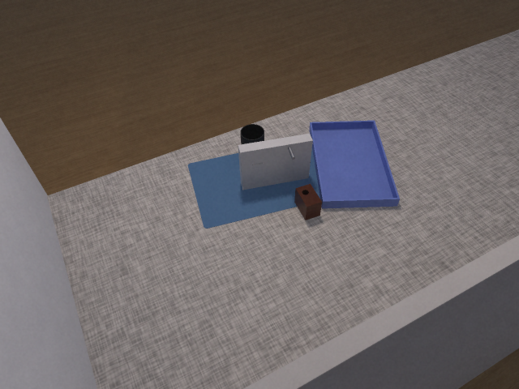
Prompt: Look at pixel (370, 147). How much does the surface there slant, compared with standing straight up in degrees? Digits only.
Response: 90

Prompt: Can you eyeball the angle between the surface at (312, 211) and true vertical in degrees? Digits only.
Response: 0

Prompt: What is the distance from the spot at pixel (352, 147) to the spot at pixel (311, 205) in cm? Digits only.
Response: 29.7

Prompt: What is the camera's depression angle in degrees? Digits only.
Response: 49

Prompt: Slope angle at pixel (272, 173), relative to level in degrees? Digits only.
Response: 90

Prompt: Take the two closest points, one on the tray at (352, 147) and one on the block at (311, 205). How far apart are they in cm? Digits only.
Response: 1.4

